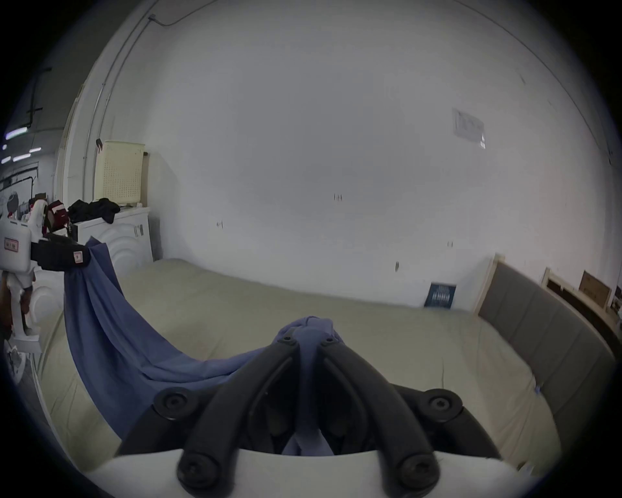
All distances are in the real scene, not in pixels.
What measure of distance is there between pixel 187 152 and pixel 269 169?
2.049 feet

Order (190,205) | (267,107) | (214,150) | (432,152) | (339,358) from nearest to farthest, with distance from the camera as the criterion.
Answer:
(339,358) → (432,152) → (267,107) → (214,150) → (190,205)

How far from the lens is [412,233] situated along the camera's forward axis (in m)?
0.791

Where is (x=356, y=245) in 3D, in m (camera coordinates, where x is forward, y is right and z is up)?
(0.853, 0.213, 0.016)

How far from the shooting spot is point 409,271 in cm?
83.5

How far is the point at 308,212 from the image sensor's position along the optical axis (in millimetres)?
853

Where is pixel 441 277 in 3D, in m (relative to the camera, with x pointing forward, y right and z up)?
(0.808, 0.689, -0.146)

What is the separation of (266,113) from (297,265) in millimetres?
815

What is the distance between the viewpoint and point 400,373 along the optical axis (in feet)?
1.420

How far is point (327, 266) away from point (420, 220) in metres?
0.511

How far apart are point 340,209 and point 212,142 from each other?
829 mm

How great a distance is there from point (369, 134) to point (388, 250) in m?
0.553

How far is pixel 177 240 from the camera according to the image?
1055 millimetres

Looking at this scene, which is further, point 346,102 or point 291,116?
point 291,116

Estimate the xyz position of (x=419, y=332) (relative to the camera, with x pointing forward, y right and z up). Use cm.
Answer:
(61.7, 43.8, -33.8)

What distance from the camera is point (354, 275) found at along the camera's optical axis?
88.9cm

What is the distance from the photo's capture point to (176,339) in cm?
44.5

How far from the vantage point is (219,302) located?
2.302ft

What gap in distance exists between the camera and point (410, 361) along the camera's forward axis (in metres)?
0.474

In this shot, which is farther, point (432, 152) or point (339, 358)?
point (432, 152)

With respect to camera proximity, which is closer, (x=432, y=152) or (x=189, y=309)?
(x=189, y=309)

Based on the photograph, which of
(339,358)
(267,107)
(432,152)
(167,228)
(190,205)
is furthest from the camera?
(167,228)

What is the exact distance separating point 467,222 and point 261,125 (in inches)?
46.05
